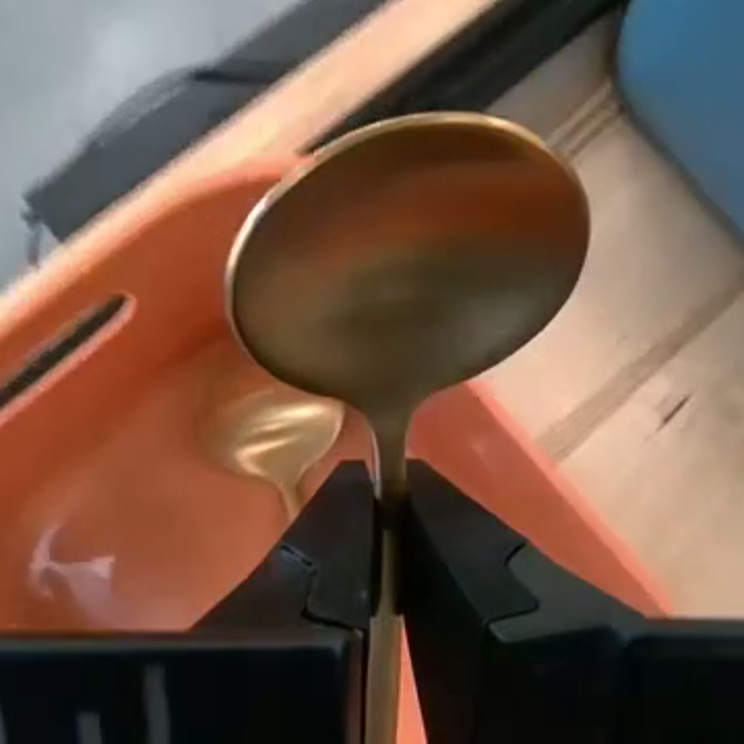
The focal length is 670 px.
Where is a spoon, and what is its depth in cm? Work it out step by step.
Position in the image: (269, 424)
Edges: (205, 407), (312, 462)
Span in the image = √((312 - 205)² + (462 - 407)²) = 120 px
True span ≈ 3.2 cm
Depth = focal length · true span / span in the image = 670 · 3.2 / 120 = 17.9 cm
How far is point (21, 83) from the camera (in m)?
1.055
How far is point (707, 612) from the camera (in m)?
0.193
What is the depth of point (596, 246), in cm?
20.4
